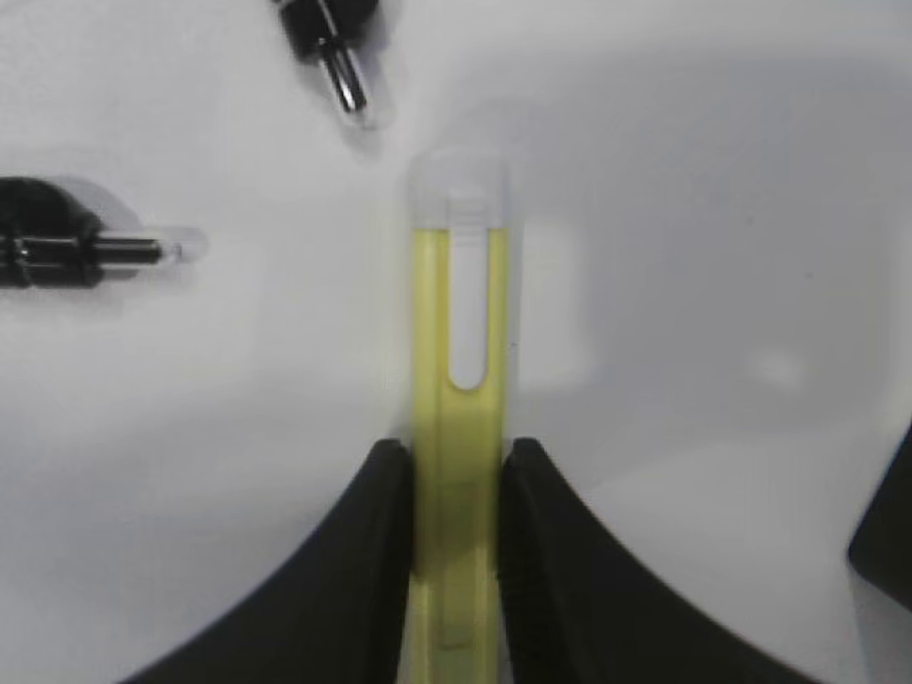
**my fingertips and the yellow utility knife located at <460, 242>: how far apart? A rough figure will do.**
Roughly 4 centimeters

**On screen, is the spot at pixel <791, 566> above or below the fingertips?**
Below

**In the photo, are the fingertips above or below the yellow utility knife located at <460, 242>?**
Below

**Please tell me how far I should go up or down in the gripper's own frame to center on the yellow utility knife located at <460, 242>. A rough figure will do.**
4 centimeters up

